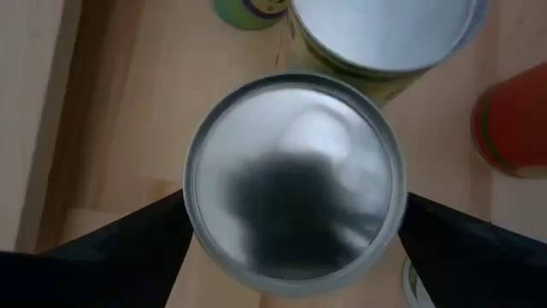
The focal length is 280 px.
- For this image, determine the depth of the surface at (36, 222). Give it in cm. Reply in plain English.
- It's 14.5 centimetres away.
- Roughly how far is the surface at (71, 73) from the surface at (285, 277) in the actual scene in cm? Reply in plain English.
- Close to 20.9 centimetres.
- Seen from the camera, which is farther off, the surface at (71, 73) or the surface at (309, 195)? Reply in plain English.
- The surface at (71, 73) sits farther back.
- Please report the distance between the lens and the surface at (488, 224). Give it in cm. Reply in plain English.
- Approximately 7.6 centimetres.
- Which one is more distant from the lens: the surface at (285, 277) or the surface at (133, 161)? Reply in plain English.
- The farther one is the surface at (133, 161).
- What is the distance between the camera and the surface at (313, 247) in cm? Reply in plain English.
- The surface at (313, 247) sits about 8.0 centimetres away.
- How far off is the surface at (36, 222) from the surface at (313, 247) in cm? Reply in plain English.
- That's roughly 15.2 centimetres.
